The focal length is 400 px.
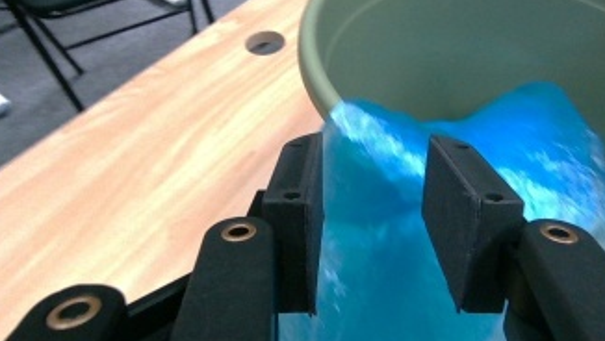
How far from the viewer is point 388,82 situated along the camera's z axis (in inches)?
10.52

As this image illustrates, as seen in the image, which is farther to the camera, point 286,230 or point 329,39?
point 329,39

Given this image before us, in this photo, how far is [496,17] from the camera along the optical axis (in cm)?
25.6

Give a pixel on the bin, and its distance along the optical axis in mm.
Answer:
[502, 25], 257 mm

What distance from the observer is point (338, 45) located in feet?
0.754

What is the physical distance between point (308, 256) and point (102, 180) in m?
0.373

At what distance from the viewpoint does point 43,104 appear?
1.380 meters

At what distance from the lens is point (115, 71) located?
4.758ft

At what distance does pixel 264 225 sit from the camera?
0.074 metres

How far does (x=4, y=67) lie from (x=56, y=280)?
5.004ft

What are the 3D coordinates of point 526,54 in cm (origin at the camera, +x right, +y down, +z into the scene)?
(15.2, -7.9, 25.8)

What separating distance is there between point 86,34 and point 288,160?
1774mm

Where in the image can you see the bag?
(390, 303)

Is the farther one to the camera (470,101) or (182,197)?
(182,197)

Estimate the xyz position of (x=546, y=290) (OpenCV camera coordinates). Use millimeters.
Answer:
(37, 18, 58)

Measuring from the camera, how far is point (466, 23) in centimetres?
26.1

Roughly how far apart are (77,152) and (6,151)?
107.0 centimetres

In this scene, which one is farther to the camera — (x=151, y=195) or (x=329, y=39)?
(x=151, y=195)

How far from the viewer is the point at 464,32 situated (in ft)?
0.868
